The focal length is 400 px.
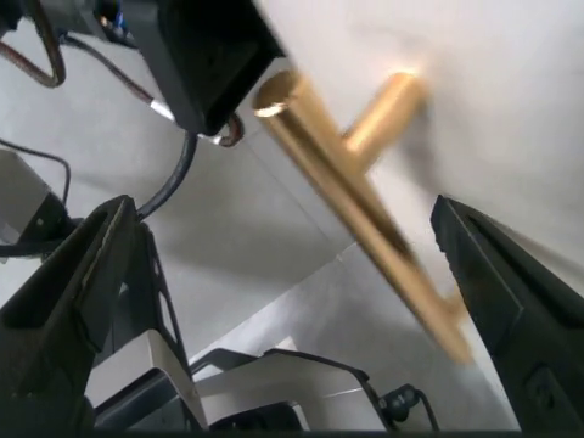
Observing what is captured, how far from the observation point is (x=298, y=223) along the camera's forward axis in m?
0.85

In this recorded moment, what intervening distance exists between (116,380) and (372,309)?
563mm

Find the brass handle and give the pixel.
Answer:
(346, 194)

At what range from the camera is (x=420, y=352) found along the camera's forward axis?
2.484ft

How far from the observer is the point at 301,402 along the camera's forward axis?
0.59 meters

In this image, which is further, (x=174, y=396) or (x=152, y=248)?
(x=152, y=248)

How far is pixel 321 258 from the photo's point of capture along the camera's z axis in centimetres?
94.8

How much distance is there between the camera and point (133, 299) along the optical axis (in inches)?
20.42

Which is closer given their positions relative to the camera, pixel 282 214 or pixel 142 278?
pixel 142 278

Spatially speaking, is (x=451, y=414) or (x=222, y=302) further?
(x=222, y=302)

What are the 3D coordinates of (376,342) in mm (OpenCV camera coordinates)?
(167, 248, 813)

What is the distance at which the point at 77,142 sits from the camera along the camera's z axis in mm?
597

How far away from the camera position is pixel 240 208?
0.78 meters

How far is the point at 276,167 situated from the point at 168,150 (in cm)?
20.0

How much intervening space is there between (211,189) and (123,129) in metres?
0.19

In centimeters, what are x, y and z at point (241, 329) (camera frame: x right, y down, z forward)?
(-13.4, 28.7, 102.7)

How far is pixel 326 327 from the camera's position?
895 mm

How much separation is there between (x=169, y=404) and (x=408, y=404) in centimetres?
32.6
